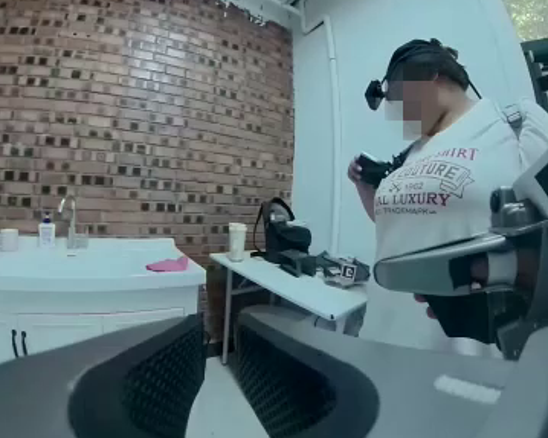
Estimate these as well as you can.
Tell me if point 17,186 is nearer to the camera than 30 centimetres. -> nope
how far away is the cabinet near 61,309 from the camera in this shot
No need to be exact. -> ~51 centimetres
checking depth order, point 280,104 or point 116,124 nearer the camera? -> point 116,124
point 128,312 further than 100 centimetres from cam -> nope
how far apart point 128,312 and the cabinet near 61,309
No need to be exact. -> ~22 centimetres
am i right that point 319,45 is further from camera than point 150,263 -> yep
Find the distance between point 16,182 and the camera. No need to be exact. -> ~63 centimetres
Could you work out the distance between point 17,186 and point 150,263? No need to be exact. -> ~76 centimetres
